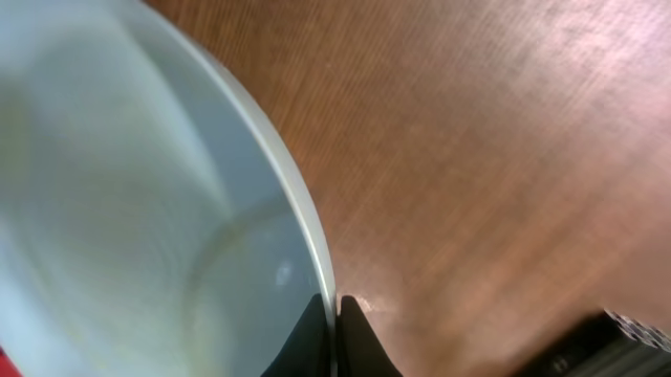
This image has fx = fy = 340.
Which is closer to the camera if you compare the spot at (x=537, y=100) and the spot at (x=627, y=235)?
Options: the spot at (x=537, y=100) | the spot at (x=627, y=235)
the spot at (x=537, y=100)
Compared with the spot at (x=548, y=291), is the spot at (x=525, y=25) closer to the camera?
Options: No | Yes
Yes
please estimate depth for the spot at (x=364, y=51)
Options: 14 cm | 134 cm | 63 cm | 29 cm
14 cm
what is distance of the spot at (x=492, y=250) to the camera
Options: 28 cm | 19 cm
19 cm
